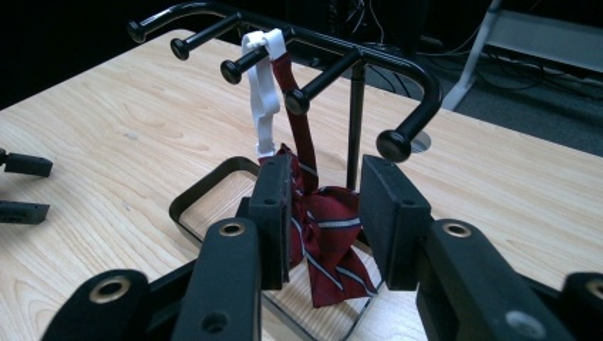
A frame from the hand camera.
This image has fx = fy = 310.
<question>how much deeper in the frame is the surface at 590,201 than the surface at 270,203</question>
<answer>9.3 inches</answer>
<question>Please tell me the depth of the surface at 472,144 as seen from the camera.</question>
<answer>14.8 inches</answer>
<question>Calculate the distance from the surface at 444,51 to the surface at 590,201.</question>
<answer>65.9 inches</answer>
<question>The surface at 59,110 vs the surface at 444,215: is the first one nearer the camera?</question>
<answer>no</answer>
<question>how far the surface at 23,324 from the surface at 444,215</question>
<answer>15.2 inches</answer>
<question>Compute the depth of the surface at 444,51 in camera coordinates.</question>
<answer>68.4 inches</answer>
